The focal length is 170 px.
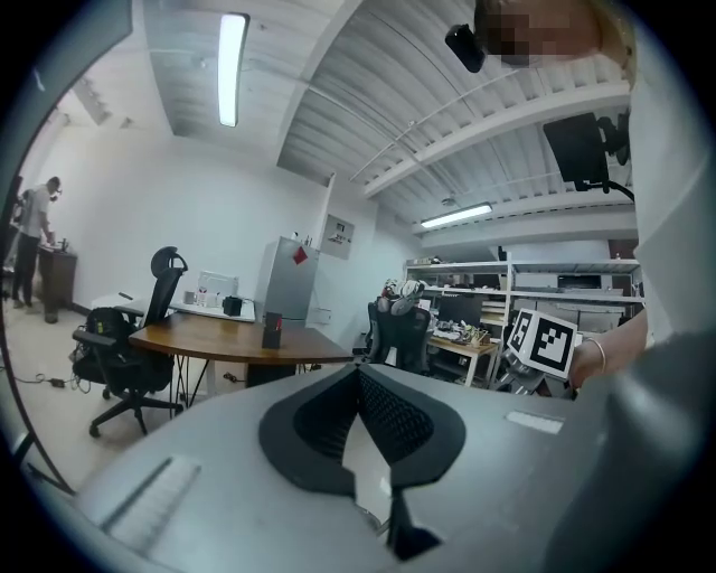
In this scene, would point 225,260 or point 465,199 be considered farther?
point 465,199

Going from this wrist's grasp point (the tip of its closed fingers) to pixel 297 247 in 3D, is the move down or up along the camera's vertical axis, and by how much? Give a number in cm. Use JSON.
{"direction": "up", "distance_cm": 46.0}

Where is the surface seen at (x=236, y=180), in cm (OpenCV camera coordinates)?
(-164.0, -140.9, 178.9)

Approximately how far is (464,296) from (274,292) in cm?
278.1

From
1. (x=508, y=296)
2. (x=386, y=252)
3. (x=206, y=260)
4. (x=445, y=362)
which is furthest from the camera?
(x=386, y=252)

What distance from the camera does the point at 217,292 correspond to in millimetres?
1153

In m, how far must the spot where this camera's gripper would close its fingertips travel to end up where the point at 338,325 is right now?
2.56

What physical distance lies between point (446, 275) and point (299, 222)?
290.3cm

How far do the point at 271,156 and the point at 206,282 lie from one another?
6.696ft

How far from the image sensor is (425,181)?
2.37m

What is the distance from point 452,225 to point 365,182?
6.969 ft

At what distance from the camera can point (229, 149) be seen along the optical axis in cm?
166.5

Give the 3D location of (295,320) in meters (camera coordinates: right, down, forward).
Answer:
(-0.706, 0.414, 1.845)

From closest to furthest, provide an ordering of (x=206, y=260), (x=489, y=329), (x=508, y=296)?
(x=206, y=260)
(x=508, y=296)
(x=489, y=329)

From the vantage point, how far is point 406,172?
204.4 cm

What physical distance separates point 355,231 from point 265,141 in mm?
1911

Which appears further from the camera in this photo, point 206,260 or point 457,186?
point 457,186

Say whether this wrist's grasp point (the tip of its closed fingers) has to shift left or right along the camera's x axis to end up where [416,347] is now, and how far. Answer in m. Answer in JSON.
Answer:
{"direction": "right", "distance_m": 0.510}

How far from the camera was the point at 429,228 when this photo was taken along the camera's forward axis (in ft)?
12.11

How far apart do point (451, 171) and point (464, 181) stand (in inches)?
12.11

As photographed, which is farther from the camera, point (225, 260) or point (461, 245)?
point (461, 245)

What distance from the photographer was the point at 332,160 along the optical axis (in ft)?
7.37

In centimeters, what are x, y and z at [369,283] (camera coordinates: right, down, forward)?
(20.9, -1.3, 291.7)

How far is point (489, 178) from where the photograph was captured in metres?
1.83

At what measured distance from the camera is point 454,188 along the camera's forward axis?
2.29 meters

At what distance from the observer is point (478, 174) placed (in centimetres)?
183.5

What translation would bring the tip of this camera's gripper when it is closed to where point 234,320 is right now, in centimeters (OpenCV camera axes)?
(-85.0, 19.4, 88.4)
